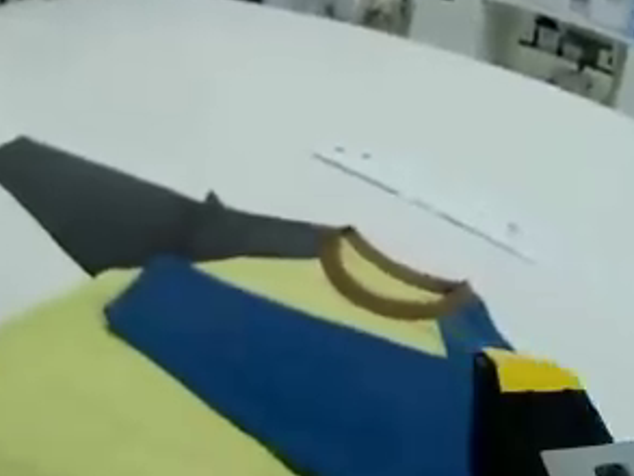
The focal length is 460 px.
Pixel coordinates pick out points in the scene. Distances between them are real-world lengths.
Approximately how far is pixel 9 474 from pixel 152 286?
18.9 cm

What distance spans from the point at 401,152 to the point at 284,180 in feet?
0.55

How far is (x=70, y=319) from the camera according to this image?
31.5 cm

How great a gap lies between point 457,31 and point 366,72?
5.296 ft

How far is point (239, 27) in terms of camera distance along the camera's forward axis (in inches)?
40.22

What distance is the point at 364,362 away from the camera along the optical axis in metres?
0.32

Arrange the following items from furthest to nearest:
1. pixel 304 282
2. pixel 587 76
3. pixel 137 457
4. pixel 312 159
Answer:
pixel 587 76 > pixel 312 159 > pixel 304 282 > pixel 137 457

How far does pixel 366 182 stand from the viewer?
1.689 ft

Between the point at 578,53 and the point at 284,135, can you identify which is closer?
the point at 284,135

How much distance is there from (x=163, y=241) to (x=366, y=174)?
0.25 m

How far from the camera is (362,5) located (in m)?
2.92

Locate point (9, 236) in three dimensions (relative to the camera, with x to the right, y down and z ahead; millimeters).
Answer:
(-295, 9, 376)

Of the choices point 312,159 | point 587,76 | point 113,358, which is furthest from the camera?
point 587,76

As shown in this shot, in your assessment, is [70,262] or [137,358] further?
[70,262]

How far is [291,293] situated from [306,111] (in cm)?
35.9

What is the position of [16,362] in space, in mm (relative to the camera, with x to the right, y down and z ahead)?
(-209, 101, 274)

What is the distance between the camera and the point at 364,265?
0.40 metres

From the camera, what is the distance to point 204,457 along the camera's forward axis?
0.25 metres

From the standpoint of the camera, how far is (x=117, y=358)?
0.976ft

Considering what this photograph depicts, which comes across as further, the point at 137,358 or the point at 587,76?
the point at 587,76

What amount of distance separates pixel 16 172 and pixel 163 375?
351mm

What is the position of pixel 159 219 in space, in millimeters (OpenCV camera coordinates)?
(-152, -16, 427)

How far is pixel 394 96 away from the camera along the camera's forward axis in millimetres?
726
